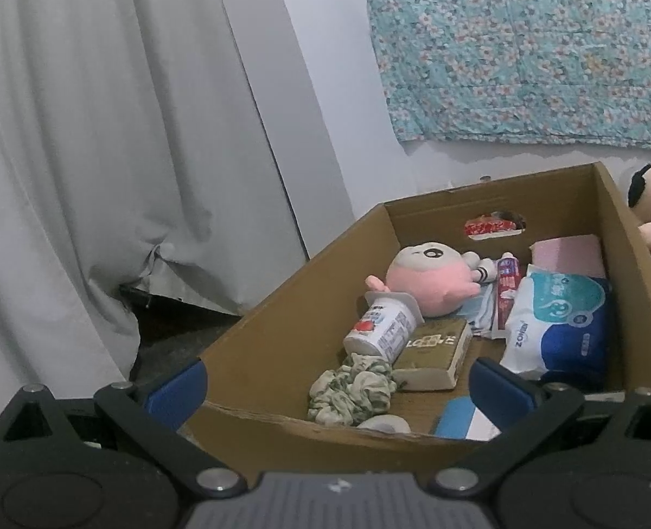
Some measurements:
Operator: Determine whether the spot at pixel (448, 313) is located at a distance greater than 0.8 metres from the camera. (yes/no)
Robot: no
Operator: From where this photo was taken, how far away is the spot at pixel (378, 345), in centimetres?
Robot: The spot at pixel (378, 345) has a depth from the camera of 35.2 centimetres.
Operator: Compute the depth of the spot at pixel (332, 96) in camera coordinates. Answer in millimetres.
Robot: The range from the camera to the spot at pixel (332, 96) is 1398 millimetres.
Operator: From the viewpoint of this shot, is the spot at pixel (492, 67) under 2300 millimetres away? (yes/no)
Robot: yes
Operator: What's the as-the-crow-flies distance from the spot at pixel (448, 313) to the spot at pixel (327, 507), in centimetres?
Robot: Going straight from the spot at pixel (448, 313) to the spot at pixel (327, 507) covers 36.3 centimetres.
